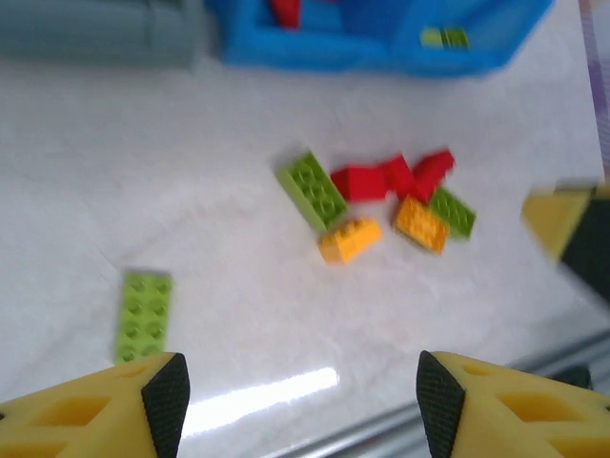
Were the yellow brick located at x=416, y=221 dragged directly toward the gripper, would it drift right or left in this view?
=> Left
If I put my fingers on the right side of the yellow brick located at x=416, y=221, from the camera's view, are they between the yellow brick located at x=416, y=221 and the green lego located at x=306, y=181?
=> No
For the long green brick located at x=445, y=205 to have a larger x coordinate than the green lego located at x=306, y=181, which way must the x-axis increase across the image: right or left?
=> Right
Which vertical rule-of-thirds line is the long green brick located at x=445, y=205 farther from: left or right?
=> Left
